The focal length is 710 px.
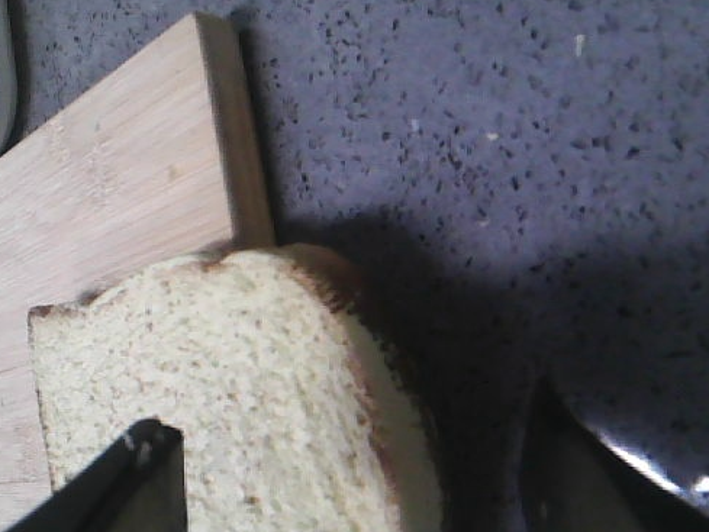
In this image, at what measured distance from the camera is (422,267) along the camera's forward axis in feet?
0.59

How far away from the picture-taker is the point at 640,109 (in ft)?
0.48

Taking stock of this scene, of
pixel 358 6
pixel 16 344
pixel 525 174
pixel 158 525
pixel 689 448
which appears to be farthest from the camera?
pixel 16 344

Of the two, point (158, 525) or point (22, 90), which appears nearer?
point (158, 525)

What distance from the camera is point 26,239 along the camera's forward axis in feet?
0.91

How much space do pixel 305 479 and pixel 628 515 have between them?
0.09m

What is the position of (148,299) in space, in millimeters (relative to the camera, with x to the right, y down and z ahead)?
(-56, 9, 194)

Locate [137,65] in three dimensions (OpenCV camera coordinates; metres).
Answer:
(-0.069, -0.063, 0.225)

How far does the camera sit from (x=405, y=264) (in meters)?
0.18

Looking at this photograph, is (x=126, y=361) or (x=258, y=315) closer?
(x=258, y=315)

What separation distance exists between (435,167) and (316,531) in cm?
8.9

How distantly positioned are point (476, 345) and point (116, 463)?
0.10 metres

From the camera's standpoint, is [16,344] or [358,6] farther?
[16,344]

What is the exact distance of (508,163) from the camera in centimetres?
16.4

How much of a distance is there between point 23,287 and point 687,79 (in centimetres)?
24.1

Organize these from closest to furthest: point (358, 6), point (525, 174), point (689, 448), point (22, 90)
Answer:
point (689, 448) → point (525, 174) → point (358, 6) → point (22, 90)

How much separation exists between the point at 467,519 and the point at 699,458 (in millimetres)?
56

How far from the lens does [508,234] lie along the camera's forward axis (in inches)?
6.46

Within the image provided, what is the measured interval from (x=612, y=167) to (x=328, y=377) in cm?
7.4

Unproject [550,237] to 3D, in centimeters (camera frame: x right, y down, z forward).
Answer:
(4.3, -0.6, 15.8)

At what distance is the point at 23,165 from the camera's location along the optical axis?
275 millimetres

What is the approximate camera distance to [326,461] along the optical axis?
15.5 centimetres

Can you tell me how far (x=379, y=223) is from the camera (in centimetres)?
18.7
